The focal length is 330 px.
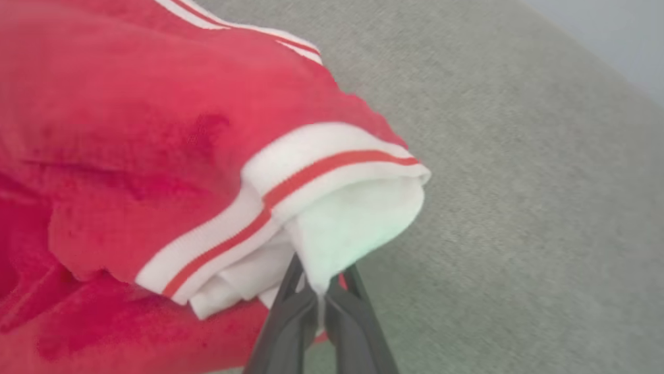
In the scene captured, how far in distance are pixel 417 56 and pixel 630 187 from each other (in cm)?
15.5

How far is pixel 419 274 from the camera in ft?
0.539

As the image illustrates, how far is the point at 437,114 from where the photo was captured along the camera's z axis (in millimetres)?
196

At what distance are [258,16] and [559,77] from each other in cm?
20.6

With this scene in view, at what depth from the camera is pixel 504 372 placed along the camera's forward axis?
15.7 cm

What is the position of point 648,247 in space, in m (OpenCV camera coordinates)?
(0.186, 0.036, 0.194)

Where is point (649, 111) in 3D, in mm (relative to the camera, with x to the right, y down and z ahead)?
(228, -54, 239)

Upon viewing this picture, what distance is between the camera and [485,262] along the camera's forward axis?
17.1 cm

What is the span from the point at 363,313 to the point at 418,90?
0.529 ft

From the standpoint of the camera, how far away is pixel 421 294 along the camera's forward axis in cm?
16.2

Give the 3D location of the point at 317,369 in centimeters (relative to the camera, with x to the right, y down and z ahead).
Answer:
(-0.6, 8.2, 14.5)

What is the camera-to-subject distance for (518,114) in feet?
0.684

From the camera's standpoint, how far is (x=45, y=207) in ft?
0.458

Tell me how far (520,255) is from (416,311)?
0.066 m

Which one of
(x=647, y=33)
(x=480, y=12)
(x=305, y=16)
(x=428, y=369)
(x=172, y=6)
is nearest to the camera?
(x=428, y=369)

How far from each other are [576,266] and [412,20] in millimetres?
178

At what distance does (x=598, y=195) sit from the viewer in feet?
0.653

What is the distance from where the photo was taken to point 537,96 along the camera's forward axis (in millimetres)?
217

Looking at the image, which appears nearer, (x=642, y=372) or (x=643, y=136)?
(x=642, y=372)

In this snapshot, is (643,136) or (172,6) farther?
(643,136)

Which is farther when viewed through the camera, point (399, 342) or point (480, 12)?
point (480, 12)

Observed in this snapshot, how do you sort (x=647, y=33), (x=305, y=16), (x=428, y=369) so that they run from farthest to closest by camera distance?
(x=647, y=33) > (x=305, y=16) > (x=428, y=369)

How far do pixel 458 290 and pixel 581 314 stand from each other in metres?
0.069
